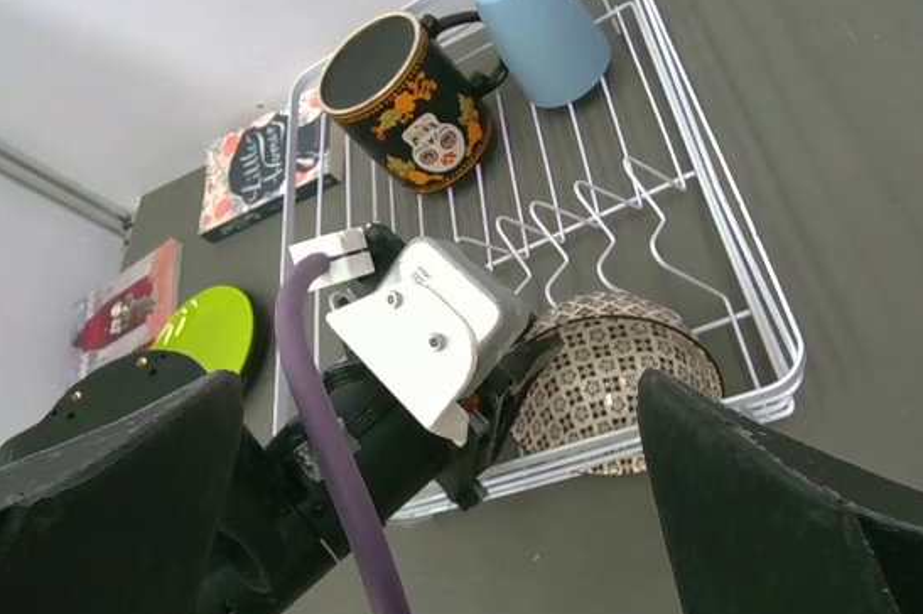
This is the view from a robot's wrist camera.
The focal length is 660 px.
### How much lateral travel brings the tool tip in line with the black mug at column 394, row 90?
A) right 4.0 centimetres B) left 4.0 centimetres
B)

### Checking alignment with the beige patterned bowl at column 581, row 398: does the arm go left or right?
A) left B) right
B)

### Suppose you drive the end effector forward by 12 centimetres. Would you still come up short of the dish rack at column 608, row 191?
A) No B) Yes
B)

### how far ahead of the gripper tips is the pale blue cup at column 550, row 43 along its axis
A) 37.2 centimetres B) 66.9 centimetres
A)

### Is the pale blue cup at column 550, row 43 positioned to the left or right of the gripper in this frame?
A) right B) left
A)

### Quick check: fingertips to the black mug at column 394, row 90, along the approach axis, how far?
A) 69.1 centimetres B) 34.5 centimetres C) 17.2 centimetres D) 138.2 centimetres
B)

